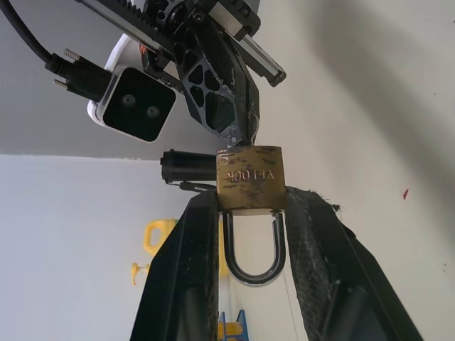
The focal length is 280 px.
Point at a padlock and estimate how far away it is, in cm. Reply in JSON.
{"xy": [250, 172], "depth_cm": 9.6}
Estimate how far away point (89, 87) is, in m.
0.160
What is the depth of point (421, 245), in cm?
15.0
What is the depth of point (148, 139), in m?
0.187
